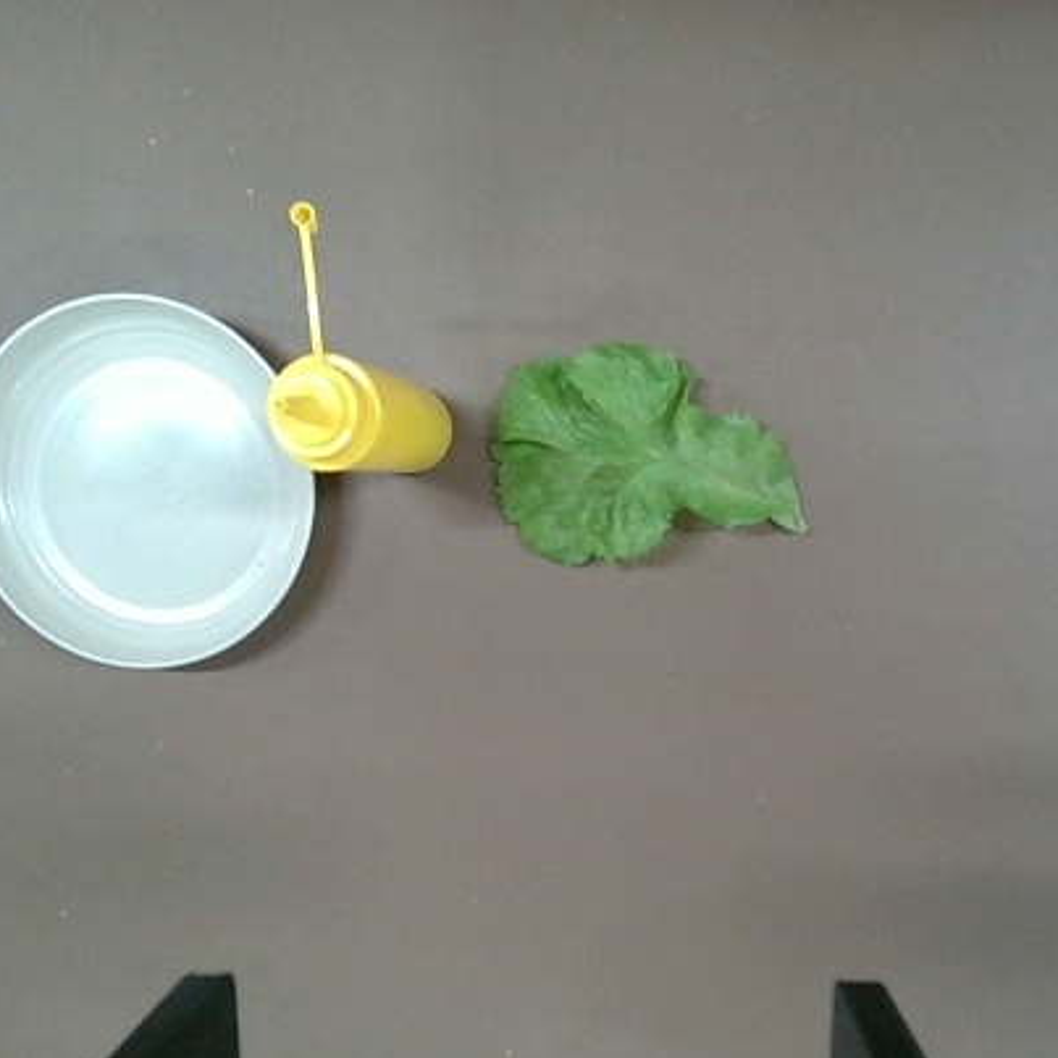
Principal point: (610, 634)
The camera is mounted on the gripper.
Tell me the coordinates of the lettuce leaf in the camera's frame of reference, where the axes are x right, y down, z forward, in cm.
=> (-0.2, -9.8, 53.6)
